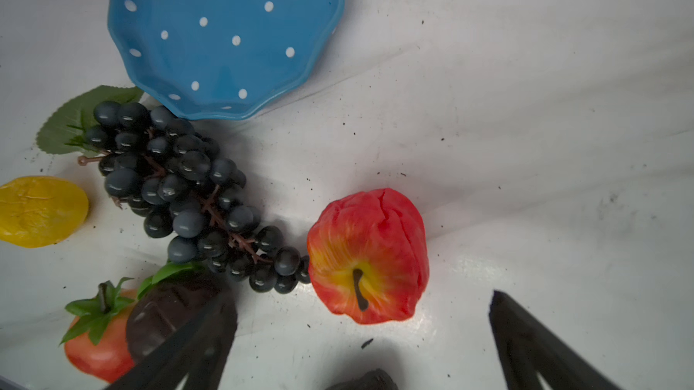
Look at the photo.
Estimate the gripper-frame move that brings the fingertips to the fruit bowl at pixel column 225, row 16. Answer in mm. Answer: Left by 111 millimetres, up by 95 millimetres and forward by 171 millimetres.
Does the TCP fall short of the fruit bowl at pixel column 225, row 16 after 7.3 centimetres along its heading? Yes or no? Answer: Yes.
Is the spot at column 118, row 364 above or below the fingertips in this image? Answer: Below.
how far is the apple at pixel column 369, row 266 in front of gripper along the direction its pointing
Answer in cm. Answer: Approximately 3.1 centimetres.
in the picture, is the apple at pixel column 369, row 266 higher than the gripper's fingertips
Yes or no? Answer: Yes.
